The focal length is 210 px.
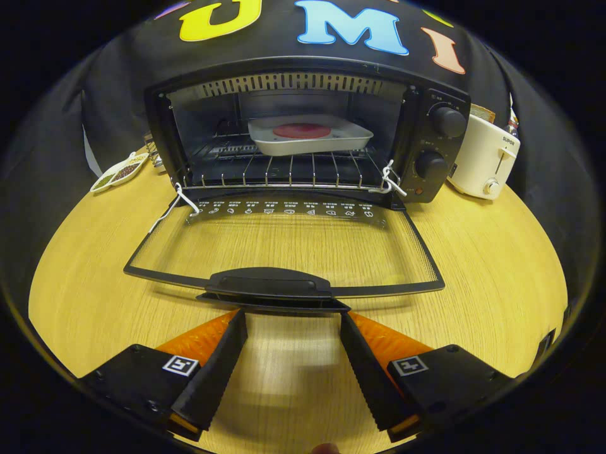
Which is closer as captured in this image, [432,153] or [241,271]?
[241,271]

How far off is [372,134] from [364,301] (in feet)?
0.69

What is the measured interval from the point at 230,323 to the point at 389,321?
0.12m

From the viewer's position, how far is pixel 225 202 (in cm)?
21.9

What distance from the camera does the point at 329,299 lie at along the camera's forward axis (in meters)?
0.11

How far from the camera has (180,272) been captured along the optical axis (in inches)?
6.60

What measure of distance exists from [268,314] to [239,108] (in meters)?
0.38

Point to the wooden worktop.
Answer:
(488,264)

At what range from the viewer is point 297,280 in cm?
11.7

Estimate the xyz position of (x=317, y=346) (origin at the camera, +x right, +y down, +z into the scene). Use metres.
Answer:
(0.011, 0.100, 0.128)

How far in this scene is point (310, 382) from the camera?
106 mm

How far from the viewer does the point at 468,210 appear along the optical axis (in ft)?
0.78

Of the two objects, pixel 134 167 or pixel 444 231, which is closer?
pixel 444 231

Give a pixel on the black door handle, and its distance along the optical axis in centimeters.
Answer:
(269, 282), 11.6 centimeters

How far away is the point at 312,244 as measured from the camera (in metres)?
0.19

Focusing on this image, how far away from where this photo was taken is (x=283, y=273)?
0.12 metres

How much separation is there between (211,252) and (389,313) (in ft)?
0.57

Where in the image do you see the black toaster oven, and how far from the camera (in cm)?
(438,148), 16.6 cm

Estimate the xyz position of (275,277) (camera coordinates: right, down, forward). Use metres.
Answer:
(-0.016, 0.034, 0.119)
